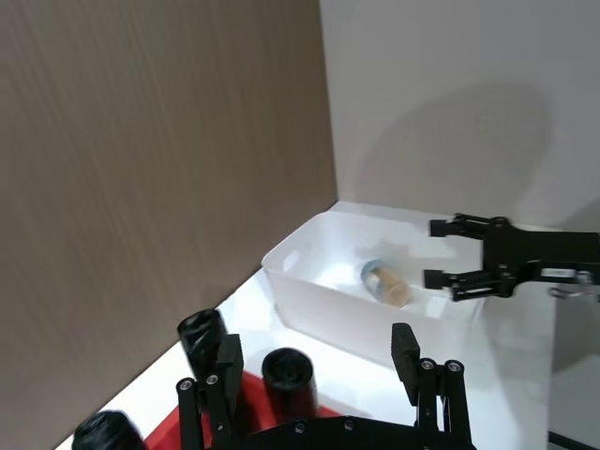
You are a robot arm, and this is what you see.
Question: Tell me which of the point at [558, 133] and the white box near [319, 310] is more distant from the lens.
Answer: the point at [558, 133]

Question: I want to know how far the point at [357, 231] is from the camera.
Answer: 0.653 m

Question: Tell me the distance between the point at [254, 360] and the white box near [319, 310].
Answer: 0.122 m

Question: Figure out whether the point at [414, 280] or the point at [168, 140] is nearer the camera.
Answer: the point at [168, 140]

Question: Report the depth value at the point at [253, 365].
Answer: 0.526 m

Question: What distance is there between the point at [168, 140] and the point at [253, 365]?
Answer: 0.343 m

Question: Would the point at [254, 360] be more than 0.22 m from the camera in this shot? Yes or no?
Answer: yes

